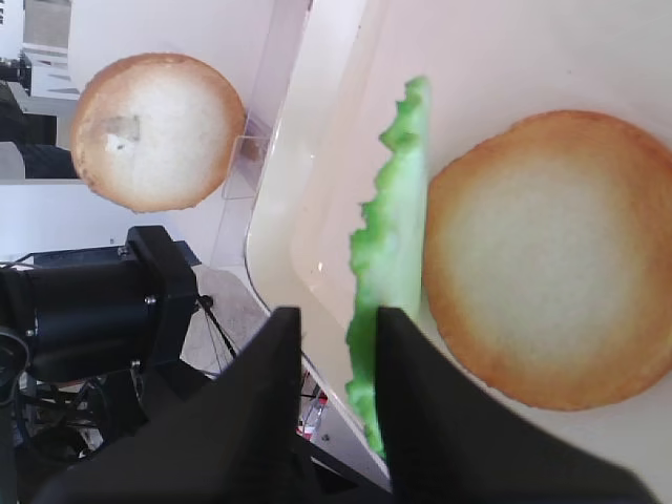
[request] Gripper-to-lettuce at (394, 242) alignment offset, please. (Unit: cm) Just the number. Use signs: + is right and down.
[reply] [1.4, -2.1]
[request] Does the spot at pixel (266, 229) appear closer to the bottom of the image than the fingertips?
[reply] no
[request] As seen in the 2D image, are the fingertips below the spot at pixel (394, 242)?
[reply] yes
